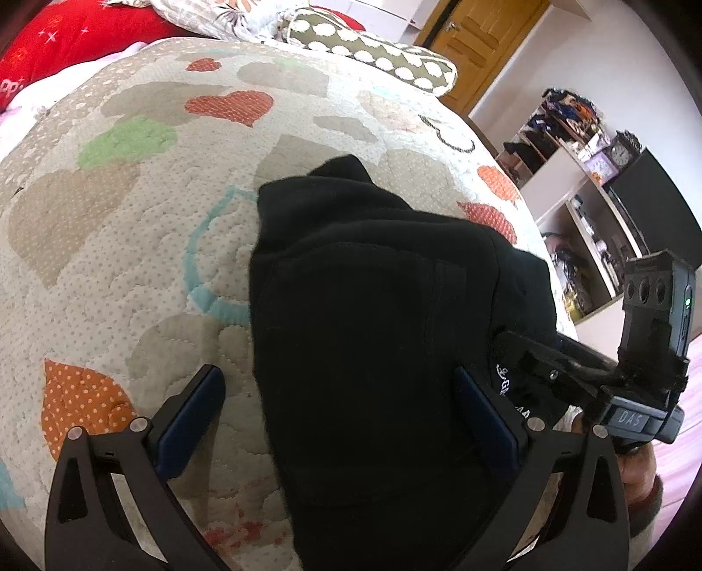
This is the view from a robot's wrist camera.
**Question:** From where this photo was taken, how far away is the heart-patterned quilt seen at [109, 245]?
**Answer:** 0.110 metres.

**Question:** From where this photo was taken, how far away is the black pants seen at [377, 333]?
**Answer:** 0.101 metres.

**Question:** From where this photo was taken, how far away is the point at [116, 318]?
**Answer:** 0.097 metres.

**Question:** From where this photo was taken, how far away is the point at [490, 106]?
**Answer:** 2.047 metres.

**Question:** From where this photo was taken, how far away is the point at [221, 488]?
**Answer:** 0.081 metres.

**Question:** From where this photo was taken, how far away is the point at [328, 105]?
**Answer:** 0.267 metres.

